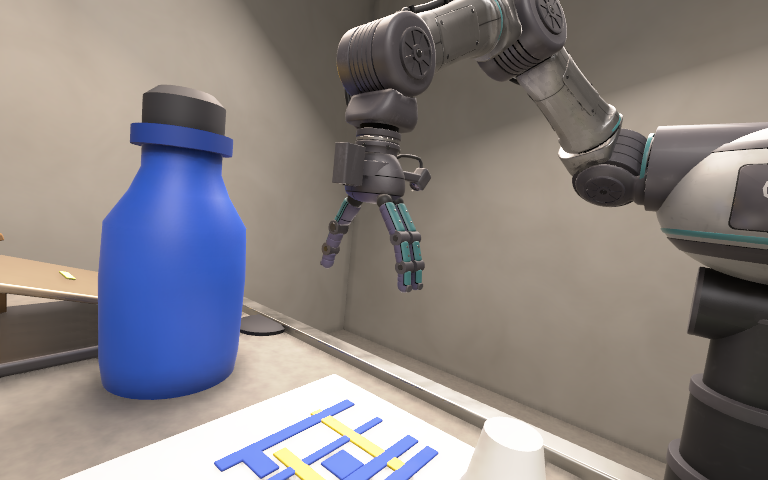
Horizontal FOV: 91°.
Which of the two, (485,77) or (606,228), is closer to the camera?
(606,228)

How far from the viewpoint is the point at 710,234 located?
16.32 inches

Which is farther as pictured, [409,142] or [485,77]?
[409,142]

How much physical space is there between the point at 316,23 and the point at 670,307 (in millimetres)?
2422

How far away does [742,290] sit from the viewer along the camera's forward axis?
442 mm

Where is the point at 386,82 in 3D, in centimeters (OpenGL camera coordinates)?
(0.2, 11.9, -28.6)

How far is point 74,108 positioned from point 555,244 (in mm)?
2221

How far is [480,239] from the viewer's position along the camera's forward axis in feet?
7.169

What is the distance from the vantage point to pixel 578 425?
6.129 feet

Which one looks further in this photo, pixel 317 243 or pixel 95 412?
pixel 317 243

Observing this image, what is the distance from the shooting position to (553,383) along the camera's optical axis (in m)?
1.940

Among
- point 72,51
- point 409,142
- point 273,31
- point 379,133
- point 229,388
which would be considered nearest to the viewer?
point 379,133

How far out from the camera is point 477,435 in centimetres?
43.6

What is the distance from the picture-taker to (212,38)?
6.145ft

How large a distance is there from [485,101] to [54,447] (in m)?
2.239

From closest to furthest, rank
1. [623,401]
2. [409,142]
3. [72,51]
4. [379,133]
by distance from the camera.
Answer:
[379,133] → [72,51] → [623,401] → [409,142]

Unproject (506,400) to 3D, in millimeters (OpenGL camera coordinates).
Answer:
(670, -878, -2065)

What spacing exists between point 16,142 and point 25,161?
7.0cm

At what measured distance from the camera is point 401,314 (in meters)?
2.554

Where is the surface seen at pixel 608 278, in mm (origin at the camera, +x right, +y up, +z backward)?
(1058, -181, -1779)

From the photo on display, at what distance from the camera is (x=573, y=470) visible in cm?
38.6

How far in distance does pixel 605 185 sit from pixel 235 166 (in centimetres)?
193.4

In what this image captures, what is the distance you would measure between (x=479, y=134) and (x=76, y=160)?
6.353 feet
